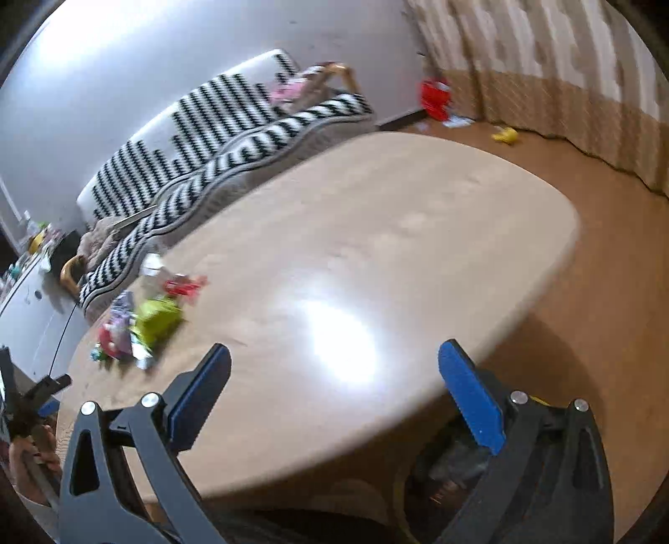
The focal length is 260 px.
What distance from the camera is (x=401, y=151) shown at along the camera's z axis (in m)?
0.402

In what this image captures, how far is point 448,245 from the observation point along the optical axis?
22.3 cm

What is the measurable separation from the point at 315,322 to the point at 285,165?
2.684ft

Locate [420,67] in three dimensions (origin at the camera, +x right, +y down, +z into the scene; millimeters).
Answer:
(709, -1724, 1530)

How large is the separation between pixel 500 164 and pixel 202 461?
483 millimetres

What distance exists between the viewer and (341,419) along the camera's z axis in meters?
0.155

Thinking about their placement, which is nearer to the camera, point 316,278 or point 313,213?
point 316,278

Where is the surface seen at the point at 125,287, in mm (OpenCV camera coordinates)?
(-890, 54, 822)

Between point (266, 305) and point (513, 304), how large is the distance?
231 millimetres

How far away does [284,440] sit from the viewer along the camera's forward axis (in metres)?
0.156

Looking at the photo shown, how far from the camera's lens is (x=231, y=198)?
867 millimetres

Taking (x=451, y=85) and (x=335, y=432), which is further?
(x=451, y=85)

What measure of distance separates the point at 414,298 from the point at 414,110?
214.7 cm

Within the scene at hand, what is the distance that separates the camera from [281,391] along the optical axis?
186mm

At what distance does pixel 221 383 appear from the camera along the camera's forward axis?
3.69 inches

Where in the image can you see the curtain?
(565, 75)

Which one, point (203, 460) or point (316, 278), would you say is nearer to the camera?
point (203, 460)

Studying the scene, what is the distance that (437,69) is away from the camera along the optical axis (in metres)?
1.482
